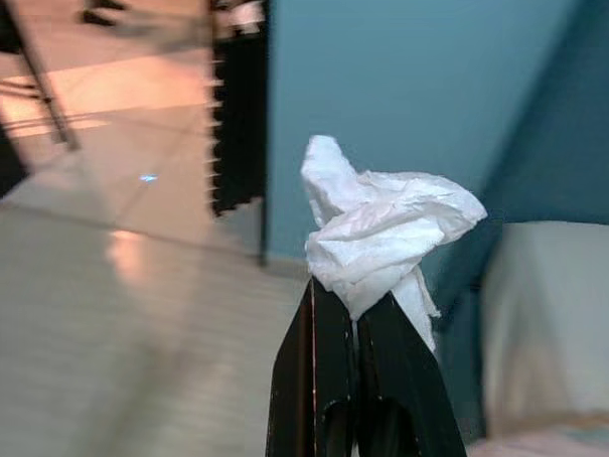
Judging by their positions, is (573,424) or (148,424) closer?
(573,424)

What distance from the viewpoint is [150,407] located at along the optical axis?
822 mm

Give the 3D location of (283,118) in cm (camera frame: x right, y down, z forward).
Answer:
(-4.2, -22.1, 81.7)

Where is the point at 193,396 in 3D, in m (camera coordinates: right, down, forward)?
(-0.225, 0.340, 0.840)

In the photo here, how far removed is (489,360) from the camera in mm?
605

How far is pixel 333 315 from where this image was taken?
7.9 cm

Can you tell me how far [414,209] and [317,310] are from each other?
0.032m

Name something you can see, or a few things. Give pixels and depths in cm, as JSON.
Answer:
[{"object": "crumpled white tissue", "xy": [379, 225], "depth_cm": 8.9}]

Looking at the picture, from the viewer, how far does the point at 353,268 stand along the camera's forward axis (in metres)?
0.085

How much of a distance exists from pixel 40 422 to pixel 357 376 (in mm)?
956

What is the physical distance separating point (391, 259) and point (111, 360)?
94.5 centimetres

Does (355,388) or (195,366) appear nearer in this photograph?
(355,388)

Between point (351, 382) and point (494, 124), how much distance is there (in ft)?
2.686

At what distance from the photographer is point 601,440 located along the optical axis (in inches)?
14.70

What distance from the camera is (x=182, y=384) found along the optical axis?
856 millimetres

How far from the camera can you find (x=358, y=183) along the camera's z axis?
0.356 ft

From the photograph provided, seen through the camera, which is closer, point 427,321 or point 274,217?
point 427,321

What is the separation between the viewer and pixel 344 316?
80 millimetres
